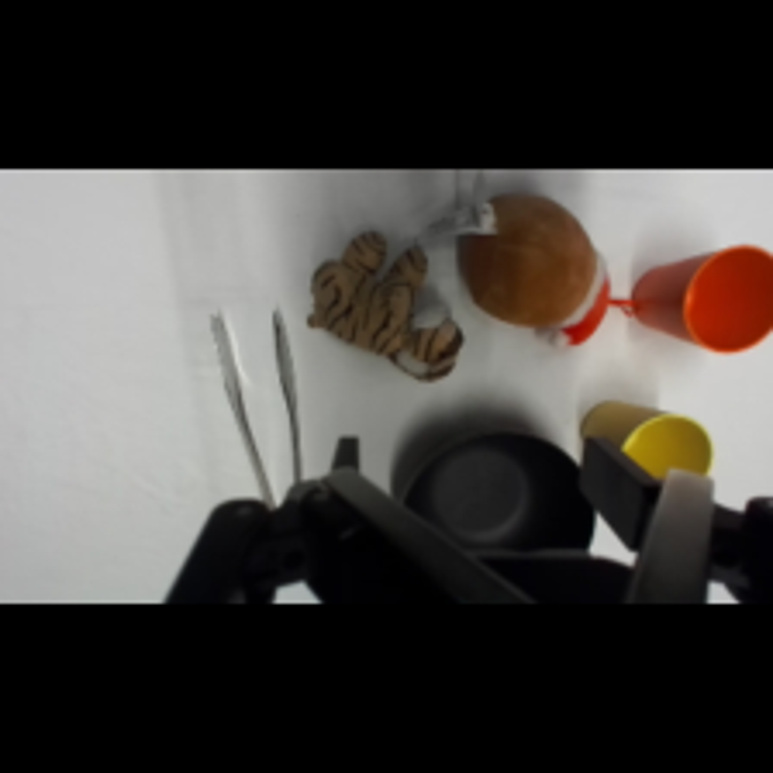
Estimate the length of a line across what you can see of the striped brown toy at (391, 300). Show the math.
Actual size ~ 12.3 cm
Endpoints: (323, 266), (462, 336)
Apparent size = sqrt((462 - 323)**2 + (336 - 266)**2) = 156 px
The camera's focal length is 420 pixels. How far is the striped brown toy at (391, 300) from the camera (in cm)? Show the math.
Distance = focal length * actual size / apparent size = 420 * 12.3 / 156 = 33.1 cm
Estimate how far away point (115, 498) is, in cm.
41.0
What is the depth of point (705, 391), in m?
0.420
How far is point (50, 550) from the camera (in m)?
0.419
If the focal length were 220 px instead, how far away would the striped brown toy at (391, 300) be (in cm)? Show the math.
Distance = focal length * actual size / apparent size = 220 * 12.3 / 156 = 17.3 cm
